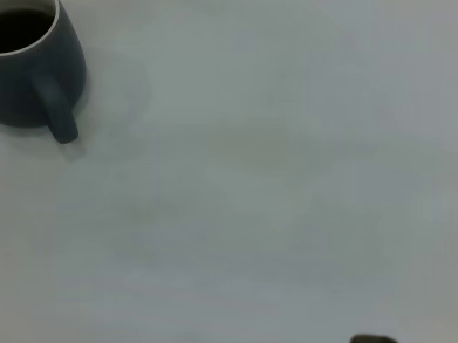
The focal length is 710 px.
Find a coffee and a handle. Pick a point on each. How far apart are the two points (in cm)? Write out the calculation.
Coffee: at (5, 32), depth ≈ 55.7 cm
Handle: at (62, 125), depth ≈ 53.3 cm
Gap in the image plane ≈ 8.9 cm
Depth gap = 55.7 − 53.3 = 2.4 cm
Distance = √(gap in the image plane² + depth gap²) = √(8.9² + 2.4²) = 9.2 cm
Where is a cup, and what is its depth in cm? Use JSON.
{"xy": [28, 84], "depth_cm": 52.2}
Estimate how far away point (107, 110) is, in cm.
57.9
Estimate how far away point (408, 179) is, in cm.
54.7
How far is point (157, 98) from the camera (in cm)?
58.5
